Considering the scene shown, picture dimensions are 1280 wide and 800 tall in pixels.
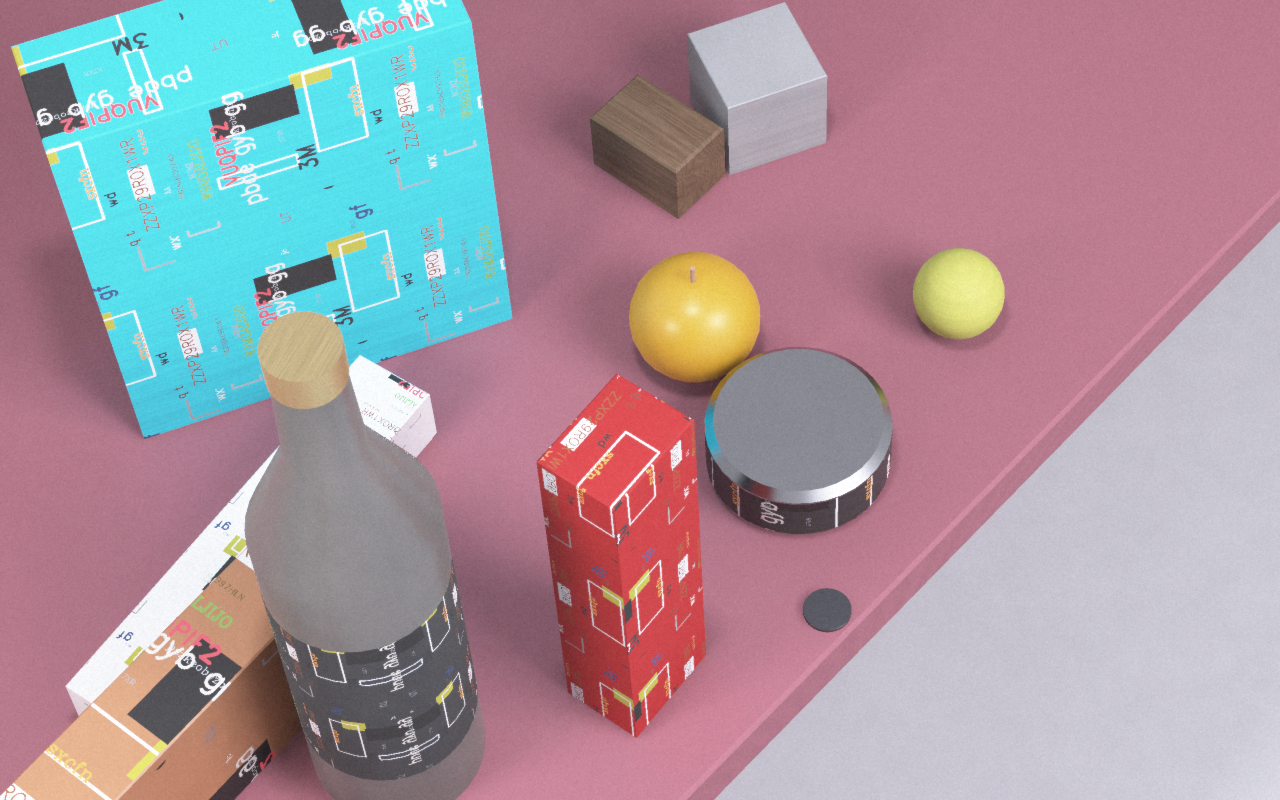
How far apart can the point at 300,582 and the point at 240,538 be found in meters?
0.206

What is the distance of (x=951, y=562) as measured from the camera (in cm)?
222.2

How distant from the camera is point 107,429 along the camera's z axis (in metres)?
1.337

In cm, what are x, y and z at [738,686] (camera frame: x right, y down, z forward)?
(4.3, 12.6, 124.6)

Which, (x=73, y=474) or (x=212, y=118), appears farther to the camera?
(x=73, y=474)

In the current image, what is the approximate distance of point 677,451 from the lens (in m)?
1.101

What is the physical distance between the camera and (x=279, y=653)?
1.145 m

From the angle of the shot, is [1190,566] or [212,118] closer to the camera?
[212,118]

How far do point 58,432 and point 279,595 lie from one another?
30.4 centimetres

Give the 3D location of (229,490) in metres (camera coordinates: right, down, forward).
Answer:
(-0.190, 0.042, 1.314)

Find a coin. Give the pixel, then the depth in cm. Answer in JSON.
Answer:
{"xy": [827, 610], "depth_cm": 126.3}

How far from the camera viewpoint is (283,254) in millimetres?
1261

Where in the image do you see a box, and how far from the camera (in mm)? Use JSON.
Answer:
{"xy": [270, 183], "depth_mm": 1220}

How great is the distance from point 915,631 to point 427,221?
0.995 metres

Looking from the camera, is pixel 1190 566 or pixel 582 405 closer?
pixel 582 405

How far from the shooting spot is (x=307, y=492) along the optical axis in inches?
40.78

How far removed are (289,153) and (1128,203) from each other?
426 mm

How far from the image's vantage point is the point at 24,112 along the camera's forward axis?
1448 millimetres

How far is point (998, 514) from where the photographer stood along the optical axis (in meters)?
2.244
